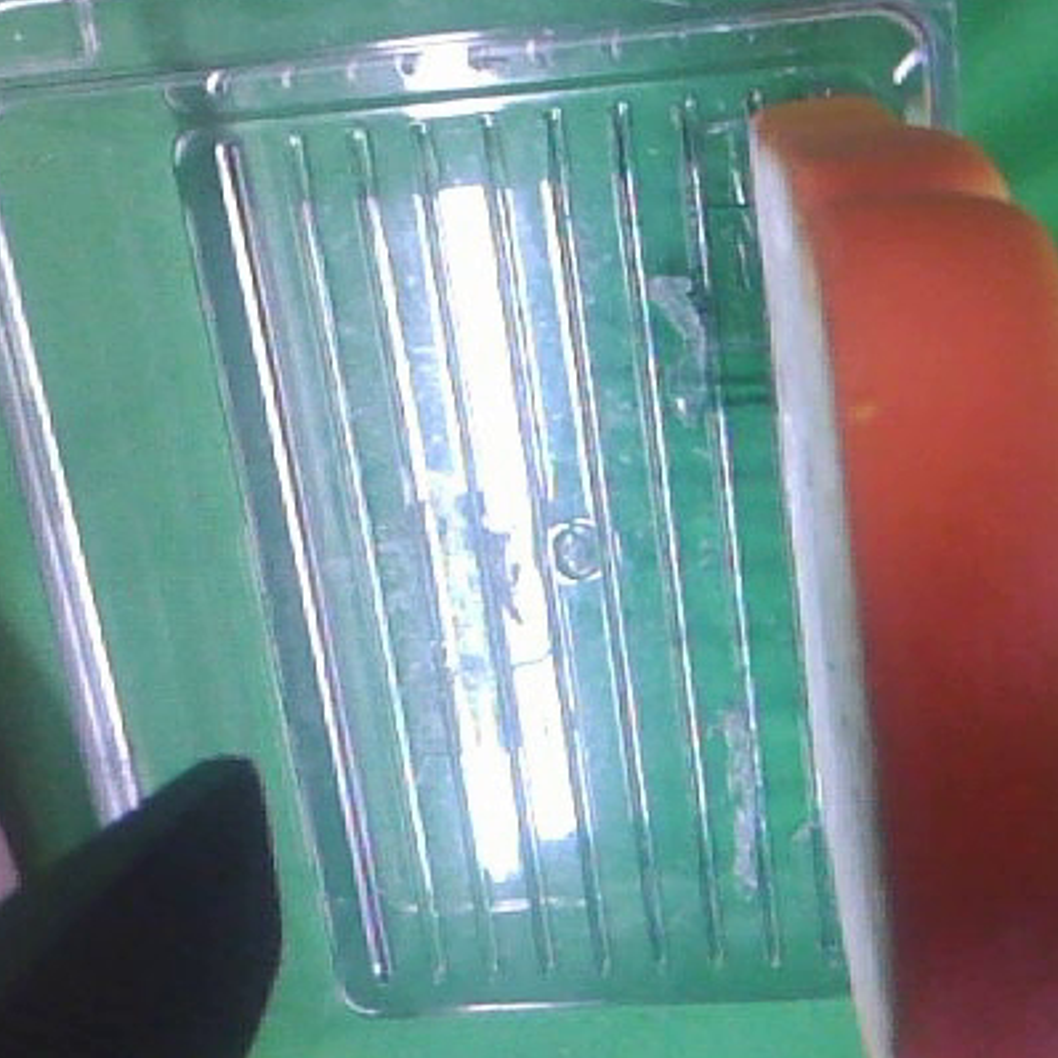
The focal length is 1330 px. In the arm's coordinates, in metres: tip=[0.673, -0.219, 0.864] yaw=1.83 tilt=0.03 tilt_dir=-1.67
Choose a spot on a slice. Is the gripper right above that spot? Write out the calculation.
Slice: at (945, 466)
Spot straight below the gripper: (732, 422)
Error right in the image ≈ 0.014 m
Error up in the image ≈ 0.041 m (measured in the arm's xy plane; from this camera angle, the point appears below the landing spot)
Image right, in the arm's axes = (cos(yaw), sin(yaw)) = (cos(1.83), sin(1.83)) = (-0.256, 0.967)
Image up, in the arm's axes = (-sin(yaw), cos(yaw)) = (-0.967, -0.256)
Move = error right * image right + error up * image up = 0.014 * (-0.256, 0.967) + 0.041 * (-0.967, -0.256) = (-0.043, 0.003) m
New position = tip + move = (0.673, -0.219) + (-0.043, 0.003) = (0.630, -0.216) m
Distance to move = sqrt((-0.043)^2 + 0.003^2) = 0.043 m
Lined up (within 0.02 m)? 0.043 >= 0.02, so no
